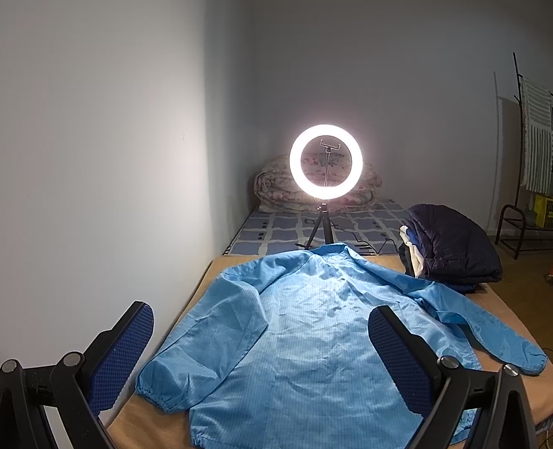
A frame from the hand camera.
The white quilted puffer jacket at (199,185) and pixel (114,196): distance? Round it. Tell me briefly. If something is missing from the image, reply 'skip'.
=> skip
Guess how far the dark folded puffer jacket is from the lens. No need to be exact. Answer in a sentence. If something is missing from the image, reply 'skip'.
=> The camera sees the dark folded puffer jacket at a depth of 630 millimeters.
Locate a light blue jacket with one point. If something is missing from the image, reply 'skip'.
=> (312,345)
